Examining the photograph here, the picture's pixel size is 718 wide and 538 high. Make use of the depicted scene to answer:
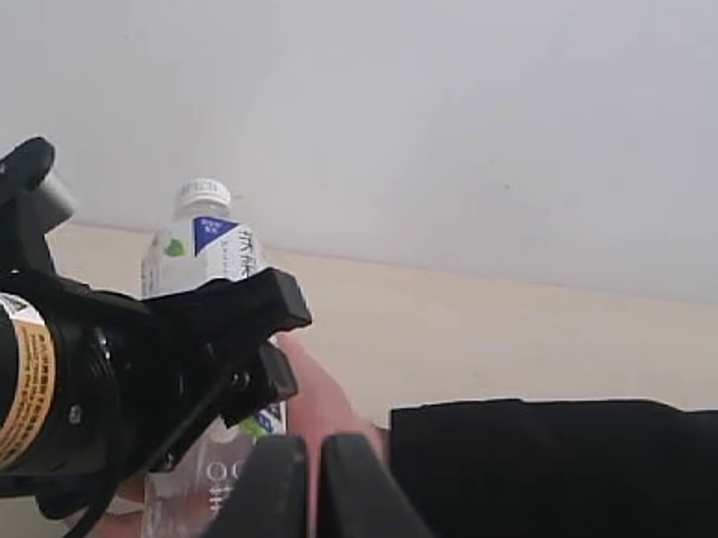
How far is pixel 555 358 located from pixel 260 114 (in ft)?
0.921

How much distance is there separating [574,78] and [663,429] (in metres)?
0.342

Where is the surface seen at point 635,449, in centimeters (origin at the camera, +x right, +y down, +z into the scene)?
(11.0, 7.2, 37.6)

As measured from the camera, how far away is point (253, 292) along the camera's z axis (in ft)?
0.959

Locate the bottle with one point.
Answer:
(205, 245)

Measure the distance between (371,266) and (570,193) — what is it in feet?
0.539

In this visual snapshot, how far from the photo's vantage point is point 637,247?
72.2cm

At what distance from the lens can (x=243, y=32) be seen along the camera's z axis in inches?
25.75

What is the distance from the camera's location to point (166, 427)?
29.2 centimetres

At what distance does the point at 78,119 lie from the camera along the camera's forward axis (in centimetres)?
70.0

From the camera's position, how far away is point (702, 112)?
66.2 cm

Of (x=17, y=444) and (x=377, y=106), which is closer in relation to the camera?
(x=17, y=444)

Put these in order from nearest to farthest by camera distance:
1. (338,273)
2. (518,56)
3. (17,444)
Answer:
1. (17,444)
2. (518,56)
3. (338,273)

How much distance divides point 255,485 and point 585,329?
62.8 centimetres

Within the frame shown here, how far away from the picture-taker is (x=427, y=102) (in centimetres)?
67.2

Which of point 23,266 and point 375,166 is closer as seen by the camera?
point 23,266

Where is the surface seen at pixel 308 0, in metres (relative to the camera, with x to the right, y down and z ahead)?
(-0.035, -0.189, 0.640)

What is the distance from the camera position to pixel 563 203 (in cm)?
70.7

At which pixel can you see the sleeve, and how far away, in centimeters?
[646, 524], 36.5 centimeters
